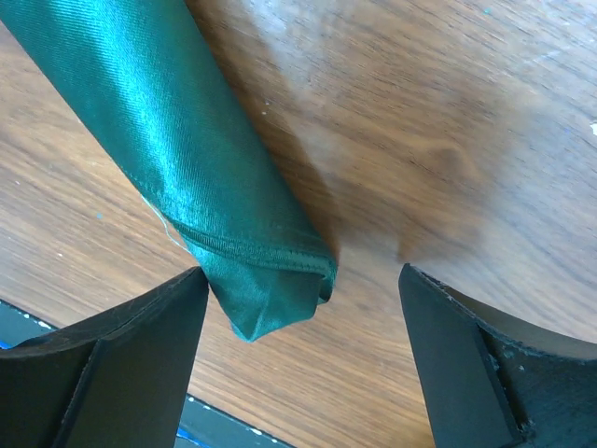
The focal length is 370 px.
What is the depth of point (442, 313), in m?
0.104
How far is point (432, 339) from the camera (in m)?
0.113
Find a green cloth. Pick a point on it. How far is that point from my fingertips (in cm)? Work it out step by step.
Where the fingertips would meet: at (302, 274), depth ≈ 14.9 cm
Green cloth: at (129, 63), depth ≈ 9.8 cm
Forward = object depth - fingertip depth = 9.8 - 14.9 = -5.1 cm
Right of the fingertips ≈ -4.6 cm
Down from the fingertips ≈ -6.3 cm
Distance = √(forward² + right² + down²) = √((-5.1)² + (-4.6)² + (-6.3)²) = 9.3 cm
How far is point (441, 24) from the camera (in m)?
0.106
